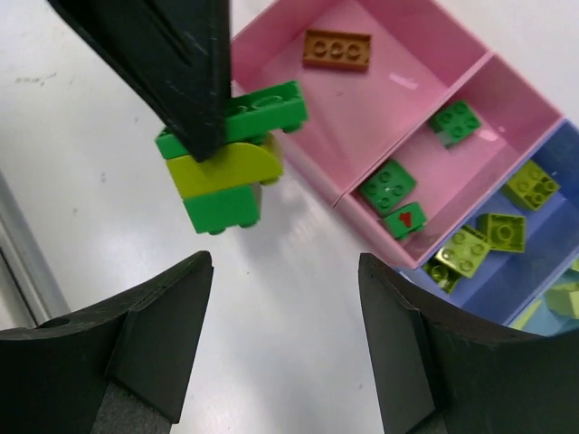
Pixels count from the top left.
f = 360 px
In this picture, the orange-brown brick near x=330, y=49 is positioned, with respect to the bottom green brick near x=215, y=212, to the right.
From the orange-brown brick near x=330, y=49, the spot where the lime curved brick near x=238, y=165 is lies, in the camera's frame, 5.6 centimetres to the left, 13.4 centimetres down and 18.1 centimetres back.
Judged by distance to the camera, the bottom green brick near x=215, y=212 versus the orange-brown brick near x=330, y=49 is closer.
